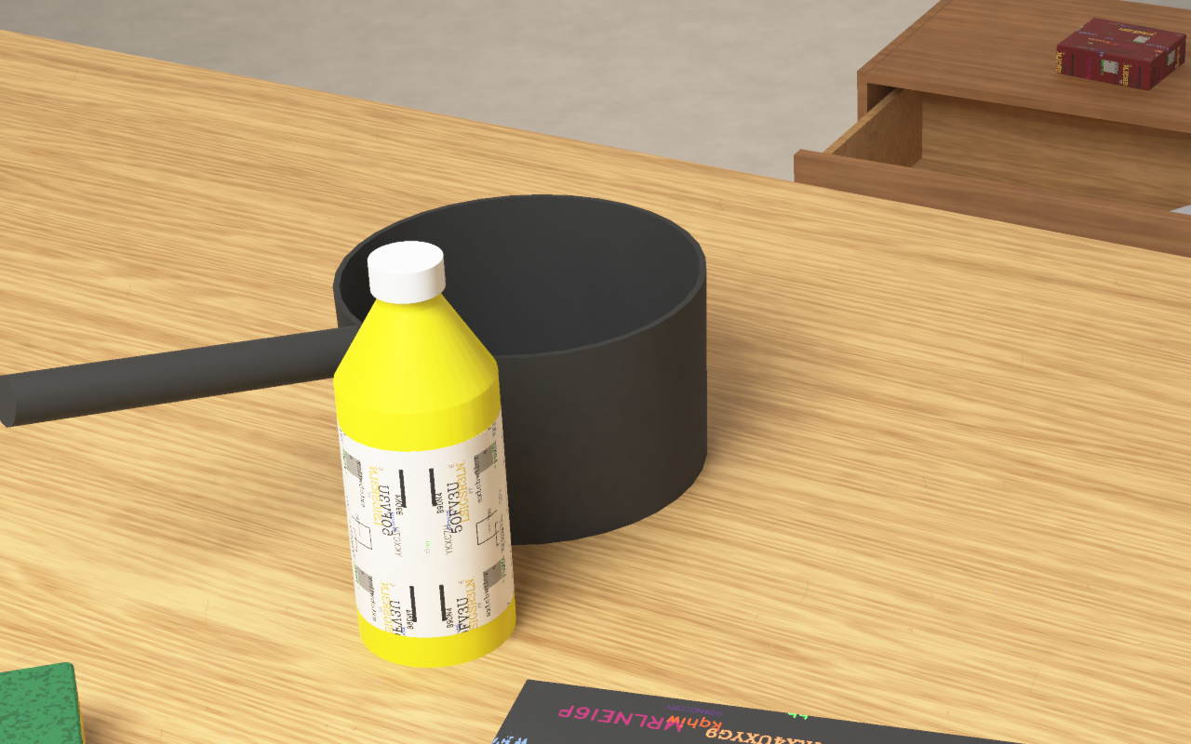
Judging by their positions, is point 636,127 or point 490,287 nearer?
point 490,287

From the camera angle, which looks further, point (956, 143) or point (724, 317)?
point (956, 143)

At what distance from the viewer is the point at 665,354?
1.23 m

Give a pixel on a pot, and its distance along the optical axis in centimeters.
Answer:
(517, 296), 137.0 centimeters

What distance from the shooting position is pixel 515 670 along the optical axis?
3.802ft

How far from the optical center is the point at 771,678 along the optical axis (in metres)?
1.15

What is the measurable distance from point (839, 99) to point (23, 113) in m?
2.22

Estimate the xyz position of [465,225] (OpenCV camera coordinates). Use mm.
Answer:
(-62, -70, 1348)

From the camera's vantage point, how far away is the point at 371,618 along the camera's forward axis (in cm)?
116.6

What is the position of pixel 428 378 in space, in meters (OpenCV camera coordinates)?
(-0.066, 0.002, 1.109)

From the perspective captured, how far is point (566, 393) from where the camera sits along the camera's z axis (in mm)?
1212

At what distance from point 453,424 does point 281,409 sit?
0.894 ft

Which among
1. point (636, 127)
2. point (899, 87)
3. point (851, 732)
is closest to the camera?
point (851, 732)

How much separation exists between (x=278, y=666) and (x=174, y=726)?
2.20 inches

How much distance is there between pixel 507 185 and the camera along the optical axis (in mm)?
1594

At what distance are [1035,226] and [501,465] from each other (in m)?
1.11

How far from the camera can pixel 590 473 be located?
1235 mm

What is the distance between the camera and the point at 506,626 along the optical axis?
1.18 metres
